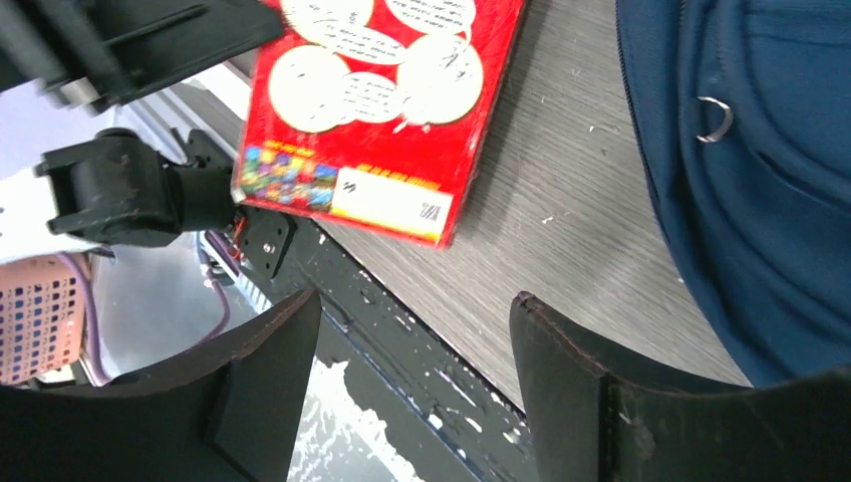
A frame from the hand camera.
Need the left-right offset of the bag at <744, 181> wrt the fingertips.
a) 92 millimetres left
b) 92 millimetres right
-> b) 92 millimetres right
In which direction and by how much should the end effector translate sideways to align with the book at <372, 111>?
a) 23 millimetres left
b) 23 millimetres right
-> a) 23 millimetres left
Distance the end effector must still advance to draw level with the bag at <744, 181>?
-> 8 millimetres
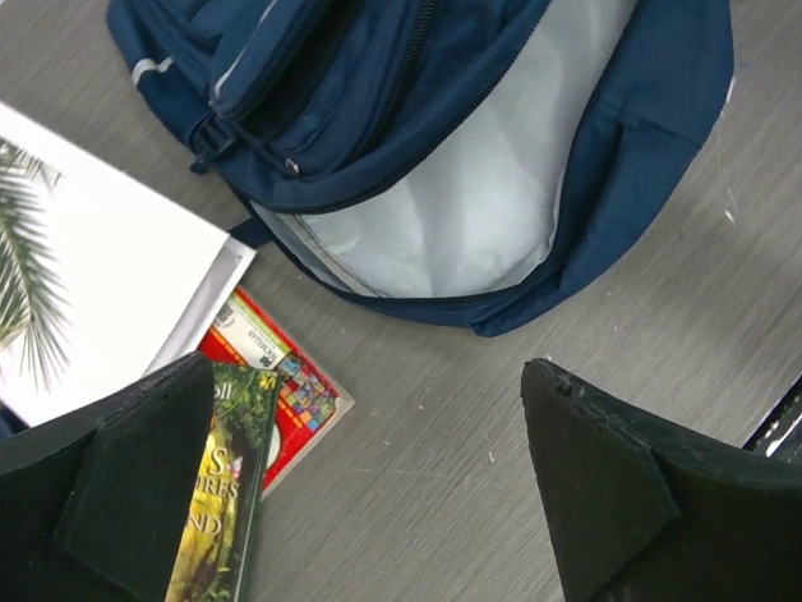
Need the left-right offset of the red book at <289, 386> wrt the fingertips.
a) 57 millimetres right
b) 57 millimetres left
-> b) 57 millimetres left
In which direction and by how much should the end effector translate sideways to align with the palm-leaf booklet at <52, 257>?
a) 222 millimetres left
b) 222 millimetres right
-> a) 222 millimetres left
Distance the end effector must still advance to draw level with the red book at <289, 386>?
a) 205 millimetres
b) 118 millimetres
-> b) 118 millimetres
